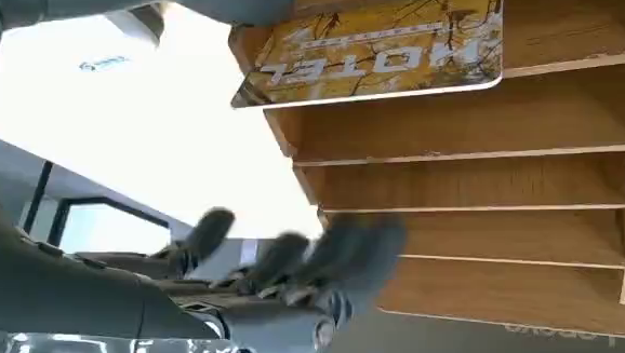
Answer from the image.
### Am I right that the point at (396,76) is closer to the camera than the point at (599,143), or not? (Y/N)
Y

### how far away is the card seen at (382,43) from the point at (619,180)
That's roughly 94 mm.

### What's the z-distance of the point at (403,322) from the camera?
That's 338 mm.

